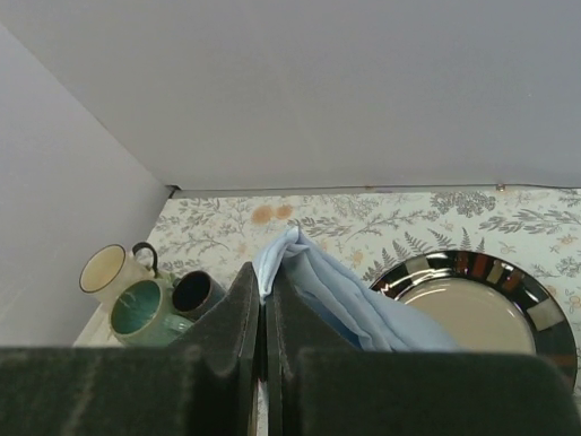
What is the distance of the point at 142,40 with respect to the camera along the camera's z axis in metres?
0.584

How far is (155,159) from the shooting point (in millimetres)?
828

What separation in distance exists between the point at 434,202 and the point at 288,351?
57.5 centimetres

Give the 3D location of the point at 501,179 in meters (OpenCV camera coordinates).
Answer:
(0.278, -0.052, 0.596)

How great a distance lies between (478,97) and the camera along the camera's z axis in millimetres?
505

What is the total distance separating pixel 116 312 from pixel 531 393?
0.656 m

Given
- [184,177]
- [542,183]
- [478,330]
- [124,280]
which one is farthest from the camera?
[184,177]

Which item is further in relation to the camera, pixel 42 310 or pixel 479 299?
pixel 42 310

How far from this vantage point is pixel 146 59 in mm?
612

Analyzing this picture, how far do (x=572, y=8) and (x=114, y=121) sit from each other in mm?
664

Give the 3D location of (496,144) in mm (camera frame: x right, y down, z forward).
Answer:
(252, -91, 552)

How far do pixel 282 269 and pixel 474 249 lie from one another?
1.560 feet

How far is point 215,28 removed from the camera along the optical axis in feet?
1.758

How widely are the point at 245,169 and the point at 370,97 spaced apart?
0.284 m

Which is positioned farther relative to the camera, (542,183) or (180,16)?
(542,183)

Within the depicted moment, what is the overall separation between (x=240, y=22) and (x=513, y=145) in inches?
14.13

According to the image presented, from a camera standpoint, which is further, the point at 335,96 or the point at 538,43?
the point at 335,96

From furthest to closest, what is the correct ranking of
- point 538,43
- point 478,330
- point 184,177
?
point 184,177
point 478,330
point 538,43

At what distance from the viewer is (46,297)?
0.705 metres

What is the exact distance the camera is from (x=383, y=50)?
49.2cm

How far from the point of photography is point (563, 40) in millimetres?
425

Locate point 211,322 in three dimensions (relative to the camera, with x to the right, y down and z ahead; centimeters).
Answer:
(-1.6, 2.2, 9.2)

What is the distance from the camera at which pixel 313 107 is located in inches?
23.53
